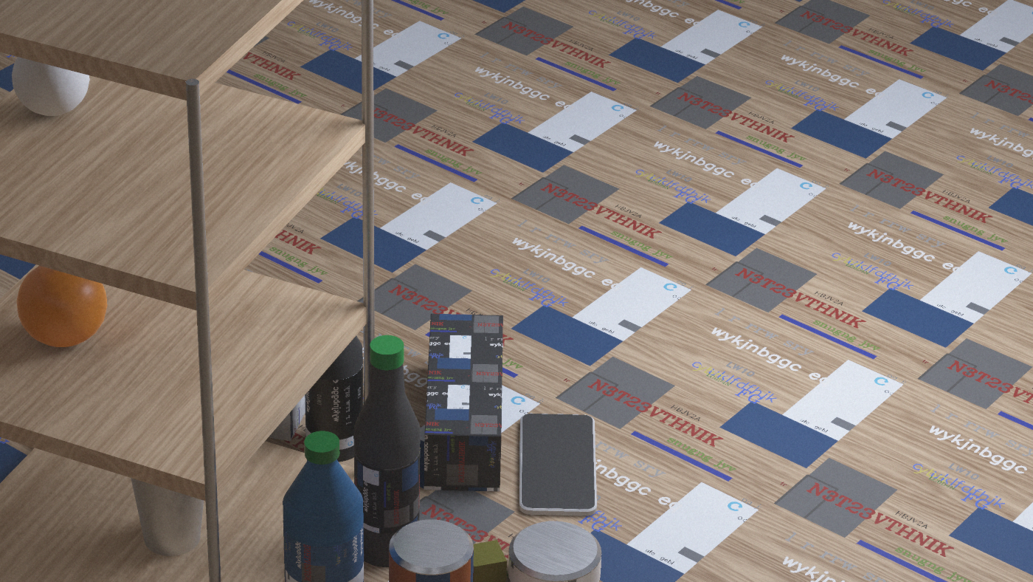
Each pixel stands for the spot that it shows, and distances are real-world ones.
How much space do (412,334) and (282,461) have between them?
0.873 feet

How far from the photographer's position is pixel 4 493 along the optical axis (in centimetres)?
266.0

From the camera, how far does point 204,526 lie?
2.63 meters

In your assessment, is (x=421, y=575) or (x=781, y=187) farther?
(x=781, y=187)

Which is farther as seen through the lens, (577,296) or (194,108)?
(577,296)

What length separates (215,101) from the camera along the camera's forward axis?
2.50m

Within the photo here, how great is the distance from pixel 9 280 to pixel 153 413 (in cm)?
59.3

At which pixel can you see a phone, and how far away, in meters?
(557, 464), 2.733 meters

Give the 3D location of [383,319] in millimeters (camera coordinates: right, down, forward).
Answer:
(-139, 30, 2942)

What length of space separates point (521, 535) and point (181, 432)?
35.6cm

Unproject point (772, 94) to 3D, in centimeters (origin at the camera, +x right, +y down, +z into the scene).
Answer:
(30.2, -23.3, 334.4)

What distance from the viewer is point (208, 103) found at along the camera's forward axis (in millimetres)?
2500

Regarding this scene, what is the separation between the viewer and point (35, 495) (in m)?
2.66

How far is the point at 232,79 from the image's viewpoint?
3340 millimetres

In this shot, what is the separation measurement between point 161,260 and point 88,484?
17.71 inches

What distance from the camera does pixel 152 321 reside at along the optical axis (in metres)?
2.56

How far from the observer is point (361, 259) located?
9.950 feet

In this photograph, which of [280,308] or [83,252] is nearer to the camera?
[83,252]

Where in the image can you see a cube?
(489, 563)
